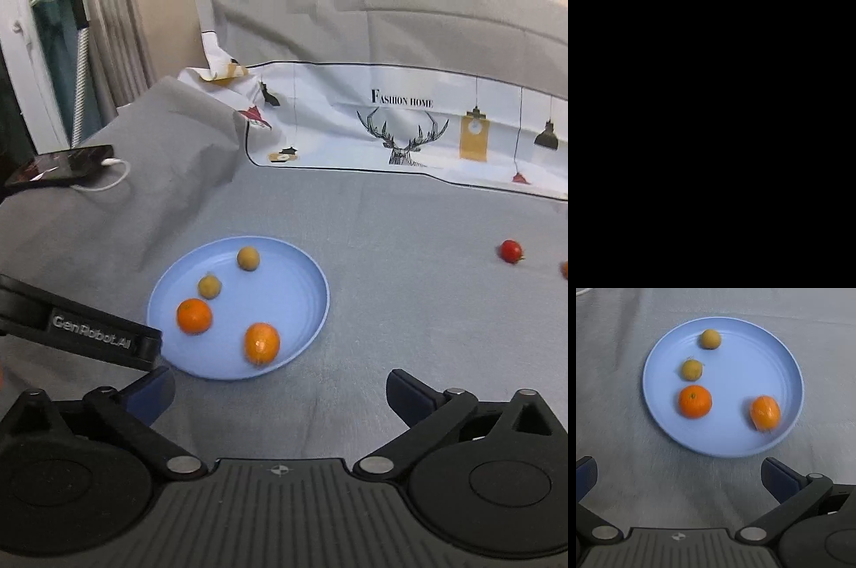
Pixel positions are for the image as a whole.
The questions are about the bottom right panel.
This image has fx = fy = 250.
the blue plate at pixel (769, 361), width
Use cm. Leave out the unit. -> 19.8
